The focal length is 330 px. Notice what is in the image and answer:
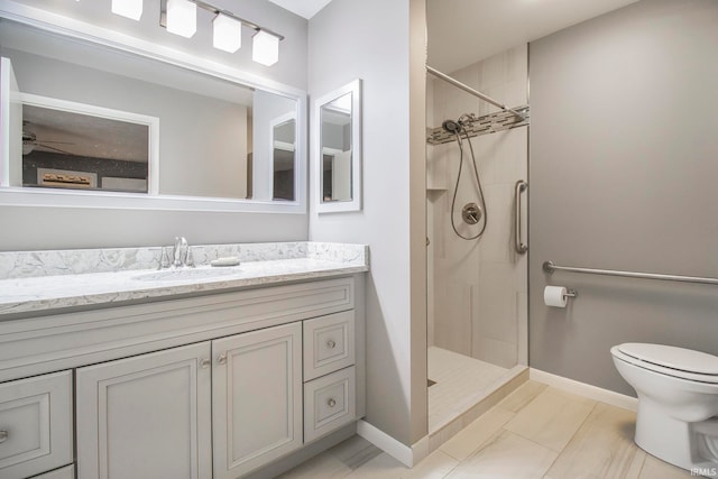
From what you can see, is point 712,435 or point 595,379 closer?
point 712,435

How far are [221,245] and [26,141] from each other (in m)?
0.85

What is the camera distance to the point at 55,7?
1.33 metres

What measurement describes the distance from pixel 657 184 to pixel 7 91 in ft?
10.1

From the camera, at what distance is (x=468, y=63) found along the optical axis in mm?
2572

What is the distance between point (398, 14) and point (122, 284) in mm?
1587

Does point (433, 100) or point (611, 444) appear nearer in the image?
point (611, 444)

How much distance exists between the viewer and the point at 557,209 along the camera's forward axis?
218 centimetres

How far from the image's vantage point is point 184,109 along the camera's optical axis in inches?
65.3

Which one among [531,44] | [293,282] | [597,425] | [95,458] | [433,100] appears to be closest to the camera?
[95,458]

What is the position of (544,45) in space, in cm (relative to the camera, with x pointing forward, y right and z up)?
(221, 126, 132)

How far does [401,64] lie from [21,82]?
154 cm

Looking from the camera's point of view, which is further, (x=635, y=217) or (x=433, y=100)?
(x=433, y=100)

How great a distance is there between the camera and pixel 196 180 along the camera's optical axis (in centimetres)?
168

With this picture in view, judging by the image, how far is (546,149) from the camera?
2.21 m

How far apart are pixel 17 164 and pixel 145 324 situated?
2.89 ft

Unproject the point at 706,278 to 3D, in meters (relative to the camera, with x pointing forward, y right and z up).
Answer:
(1.65, 1.76, -0.20)

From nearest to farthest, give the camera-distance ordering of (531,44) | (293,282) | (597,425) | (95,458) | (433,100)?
1. (95,458)
2. (293,282)
3. (597,425)
4. (531,44)
5. (433,100)

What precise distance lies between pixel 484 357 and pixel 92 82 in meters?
2.93

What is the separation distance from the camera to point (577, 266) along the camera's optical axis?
2.11m

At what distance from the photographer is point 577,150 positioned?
2.09m

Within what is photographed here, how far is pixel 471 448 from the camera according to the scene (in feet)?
5.28

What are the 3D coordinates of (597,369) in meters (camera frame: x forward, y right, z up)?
(2.04, 1.49, -0.81)
